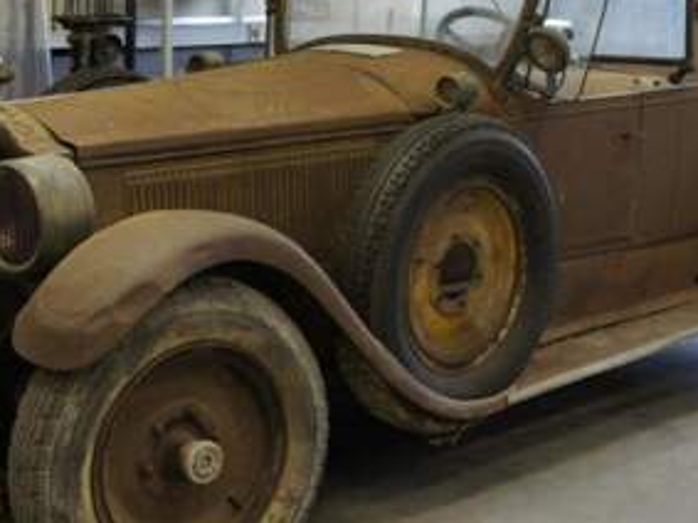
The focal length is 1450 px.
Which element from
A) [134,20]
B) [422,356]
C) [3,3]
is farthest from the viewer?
[134,20]

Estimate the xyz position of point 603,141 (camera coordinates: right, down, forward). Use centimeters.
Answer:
(76, -36, 439)

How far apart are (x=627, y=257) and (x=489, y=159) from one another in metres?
1.03

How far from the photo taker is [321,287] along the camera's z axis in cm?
325

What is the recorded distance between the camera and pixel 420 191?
354 cm

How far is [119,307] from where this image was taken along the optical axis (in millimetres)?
2840

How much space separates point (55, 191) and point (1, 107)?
472 millimetres

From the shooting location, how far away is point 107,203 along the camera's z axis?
3.36 metres

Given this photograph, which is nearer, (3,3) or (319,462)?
(319,462)

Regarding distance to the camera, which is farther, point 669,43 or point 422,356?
point 669,43

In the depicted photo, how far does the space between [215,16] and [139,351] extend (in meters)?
4.17

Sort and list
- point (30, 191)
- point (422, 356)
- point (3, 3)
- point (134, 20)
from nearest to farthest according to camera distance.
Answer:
point (30, 191), point (422, 356), point (3, 3), point (134, 20)

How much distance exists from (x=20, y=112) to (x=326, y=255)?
87 centimetres

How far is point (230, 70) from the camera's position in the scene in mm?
4038

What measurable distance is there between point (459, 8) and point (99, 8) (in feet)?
7.36

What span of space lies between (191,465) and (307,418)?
0.33 metres

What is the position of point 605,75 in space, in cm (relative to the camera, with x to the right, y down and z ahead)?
(86, -62, 489)

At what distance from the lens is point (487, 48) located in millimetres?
4157

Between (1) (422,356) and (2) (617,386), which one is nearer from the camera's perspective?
(1) (422,356)

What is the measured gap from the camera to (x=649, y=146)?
4.56 meters

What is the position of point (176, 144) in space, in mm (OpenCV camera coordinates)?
(-414, -281, 3461)

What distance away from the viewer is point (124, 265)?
114 inches

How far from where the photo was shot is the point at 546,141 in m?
4.20
